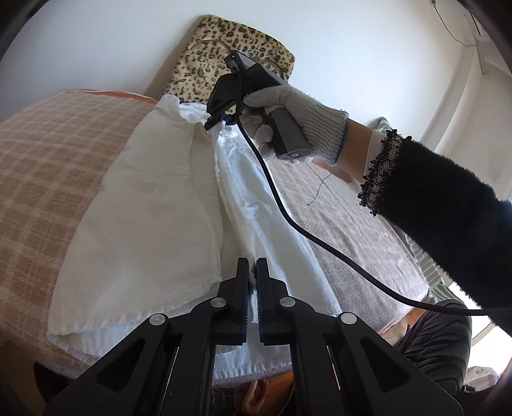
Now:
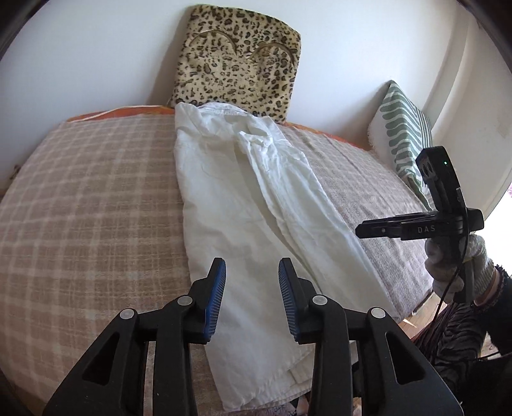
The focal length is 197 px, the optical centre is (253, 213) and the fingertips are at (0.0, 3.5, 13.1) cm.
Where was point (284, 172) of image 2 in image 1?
[236, 154]
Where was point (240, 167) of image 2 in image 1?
[192, 143]
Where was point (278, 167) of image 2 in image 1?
[231, 150]
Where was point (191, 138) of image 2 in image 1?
[160, 116]
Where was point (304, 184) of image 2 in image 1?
[253, 166]
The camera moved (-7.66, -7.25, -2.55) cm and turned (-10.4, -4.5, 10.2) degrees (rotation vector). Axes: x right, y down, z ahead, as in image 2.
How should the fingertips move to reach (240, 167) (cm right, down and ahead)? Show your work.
Same point in image 1: (192, 143)
Lens distortion: too large to triangulate
Depth ≈ 29.8 cm
Right of the camera = (x - centre x) * depth / focal length = (240 - 253) * 29.8 / 197 = -2.0 cm
Down from the camera = (y - centre y) * depth / focal length = (167 - 213) * 29.8 / 197 = -7.0 cm
From the fingertips = (right, down, depth) - fingertips = (-2.0, -7.0, 29.8) - (0.0, 3.5, 13.1) = (-2.0, -10.5, 16.7) cm
If I closed now, would that point be between the fingertips? no
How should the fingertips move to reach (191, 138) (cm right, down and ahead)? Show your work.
Same point in image 1: (160, 116)
Lens distortion: too large to triangulate
Depth ≈ 31.0 cm
Right of the camera ≈ -10.5 cm
Down from the camera ≈ -12.8 cm
From the fingertips = (right, down, depth) - fingertips = (-10.5, -12.8, 31.0) - (0.0, 3.5, 13.1) = (-10.5, -16.3, 17.9) cm
If I closed now, would that point be between the fingertips? no
